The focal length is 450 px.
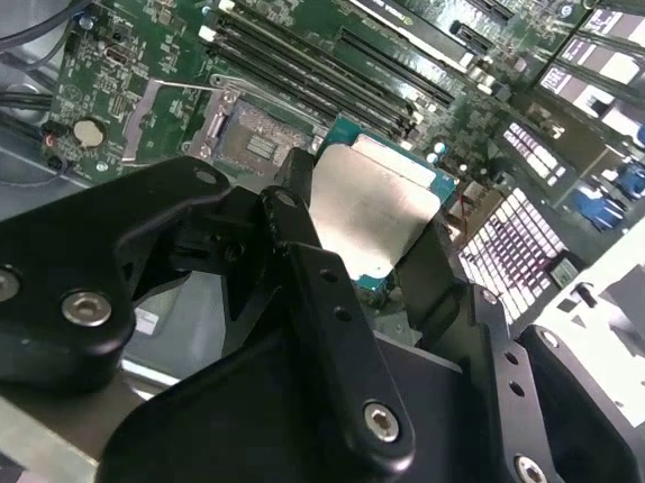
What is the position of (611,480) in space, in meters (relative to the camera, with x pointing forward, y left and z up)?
(0.083, -0.055, -0.045)

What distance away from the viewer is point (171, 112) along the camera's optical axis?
317mm

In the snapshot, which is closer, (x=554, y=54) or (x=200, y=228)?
(x=200, y=228)

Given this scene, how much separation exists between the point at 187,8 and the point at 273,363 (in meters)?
0.28

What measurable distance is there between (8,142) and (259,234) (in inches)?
12.84

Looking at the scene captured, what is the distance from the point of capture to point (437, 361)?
9.2 cm

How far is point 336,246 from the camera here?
0.497 ft

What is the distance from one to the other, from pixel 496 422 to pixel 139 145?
12.68 inches

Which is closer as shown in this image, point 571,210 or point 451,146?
point 571,210

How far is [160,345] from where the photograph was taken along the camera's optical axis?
0.885ft

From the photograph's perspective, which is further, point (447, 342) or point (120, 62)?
point (120, 62)

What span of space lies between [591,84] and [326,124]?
16.8 centimetres

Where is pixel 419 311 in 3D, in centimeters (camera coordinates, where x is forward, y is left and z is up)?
(13.5, -3.0, -2.1)

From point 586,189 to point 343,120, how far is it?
15.6 cm

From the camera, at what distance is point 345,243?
0.15 meters

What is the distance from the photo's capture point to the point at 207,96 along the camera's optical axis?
0.31 meters

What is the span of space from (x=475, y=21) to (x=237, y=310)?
10.37 inches

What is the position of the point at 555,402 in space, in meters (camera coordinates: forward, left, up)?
(0.101, -0.053, -0.037)

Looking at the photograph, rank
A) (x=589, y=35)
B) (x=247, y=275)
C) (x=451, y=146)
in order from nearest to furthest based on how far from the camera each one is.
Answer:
(x=247, y=275) < (x=589, y=35) < (x=451, y=146)

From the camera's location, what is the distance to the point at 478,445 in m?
0.07

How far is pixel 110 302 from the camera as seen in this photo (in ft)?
0.21

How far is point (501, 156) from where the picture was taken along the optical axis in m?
0.32

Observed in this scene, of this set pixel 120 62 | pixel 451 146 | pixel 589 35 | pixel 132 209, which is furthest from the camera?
pixel 451 146
